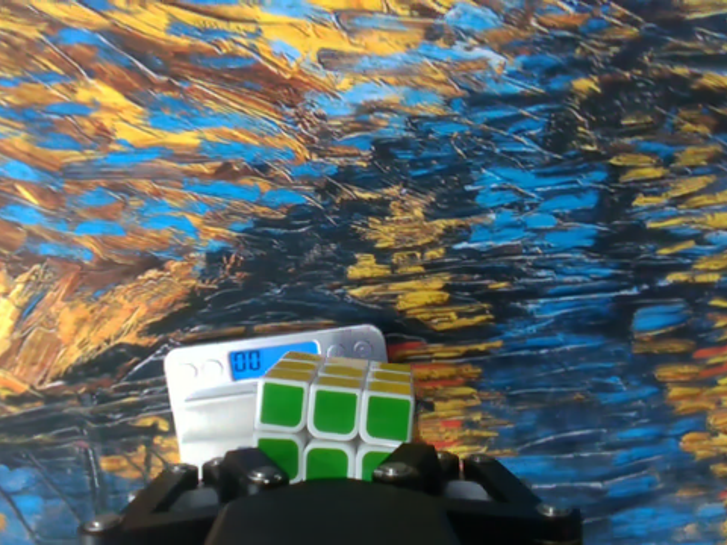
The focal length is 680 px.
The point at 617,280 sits 31.4 cm from the camera.
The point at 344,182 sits 31.7 cm from the camera.
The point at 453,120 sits 30.9 cm from the camera.
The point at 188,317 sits 33.0 cm from the camera.
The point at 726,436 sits 31.9 cm from the camera.
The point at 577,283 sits 31.5 cm from the camera.
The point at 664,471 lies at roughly 32.3 cm from the camera.
